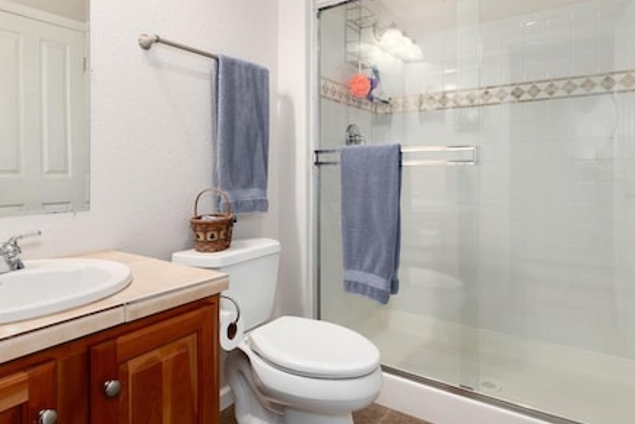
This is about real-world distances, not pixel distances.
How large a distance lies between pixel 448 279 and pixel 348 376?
1285mm

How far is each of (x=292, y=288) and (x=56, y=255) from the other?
1166 millimetres

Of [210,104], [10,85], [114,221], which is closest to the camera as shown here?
[10,85]

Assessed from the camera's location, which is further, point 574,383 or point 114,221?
point 574,383

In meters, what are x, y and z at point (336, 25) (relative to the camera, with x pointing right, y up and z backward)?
(0.10, 0.99, -2.08)

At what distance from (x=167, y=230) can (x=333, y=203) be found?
0.89 meters

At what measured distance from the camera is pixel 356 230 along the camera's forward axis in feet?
6.28

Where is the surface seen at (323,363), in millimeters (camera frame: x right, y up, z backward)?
(12, -446, -1249)

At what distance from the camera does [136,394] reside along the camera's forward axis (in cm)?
85

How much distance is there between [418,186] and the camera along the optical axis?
2.29 metres

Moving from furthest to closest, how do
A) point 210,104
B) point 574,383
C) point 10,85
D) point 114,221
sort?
point 574,383, point 210,104, point 114,221, point 10,85

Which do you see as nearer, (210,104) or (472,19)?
(210,104)

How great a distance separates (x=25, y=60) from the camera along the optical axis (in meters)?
1.09

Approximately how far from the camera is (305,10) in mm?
1957

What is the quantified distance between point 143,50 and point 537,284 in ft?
7.25

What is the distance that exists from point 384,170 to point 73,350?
4.57 feet

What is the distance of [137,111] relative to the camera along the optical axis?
4.54 feet

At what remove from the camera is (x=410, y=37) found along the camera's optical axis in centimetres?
226

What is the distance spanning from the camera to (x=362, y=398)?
1243 mm

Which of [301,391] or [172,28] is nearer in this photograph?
[301,391]

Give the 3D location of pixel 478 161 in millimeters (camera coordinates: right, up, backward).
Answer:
(837, 273, -2183)

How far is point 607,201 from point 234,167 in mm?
1820

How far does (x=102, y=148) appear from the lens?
4.23 feet
